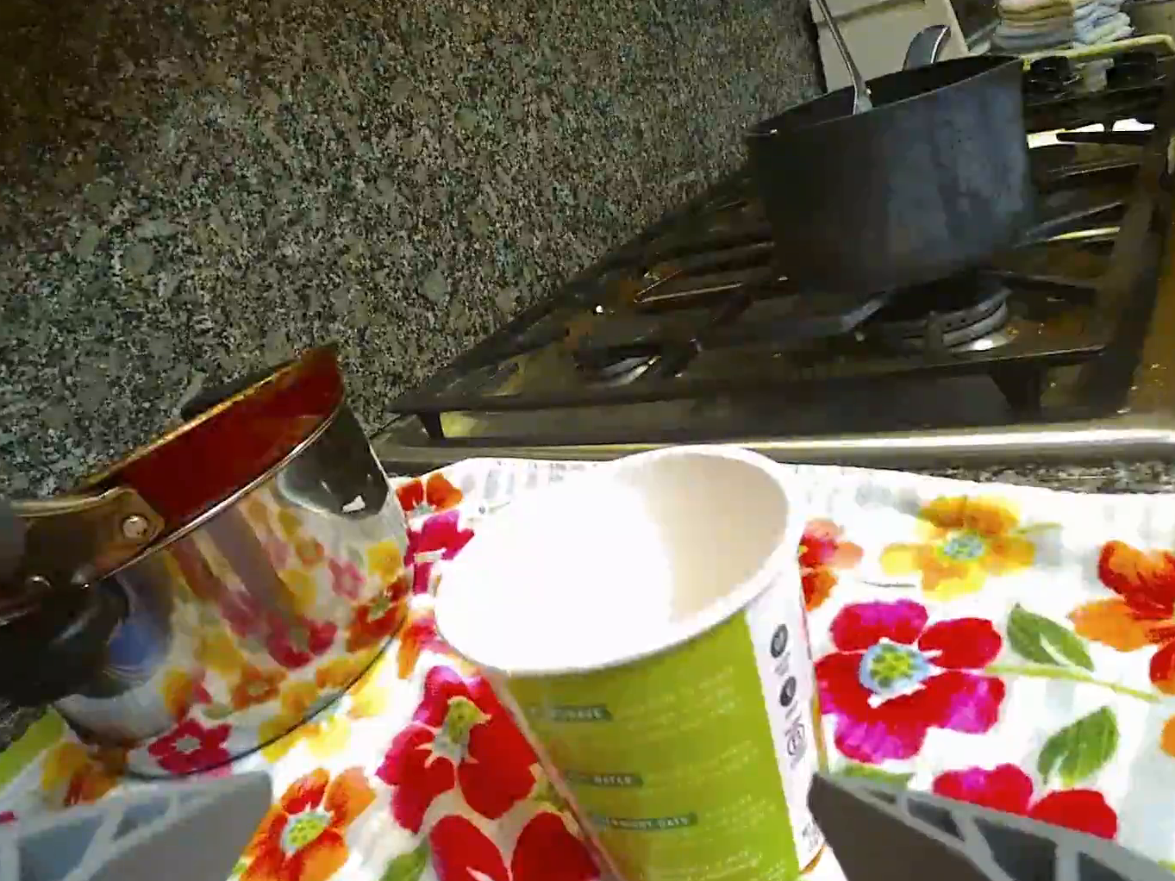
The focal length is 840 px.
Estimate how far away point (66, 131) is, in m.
0.51
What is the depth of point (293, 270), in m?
0.63
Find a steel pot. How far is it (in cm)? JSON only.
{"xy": [893, 196], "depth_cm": 39.3}
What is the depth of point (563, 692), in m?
0.17
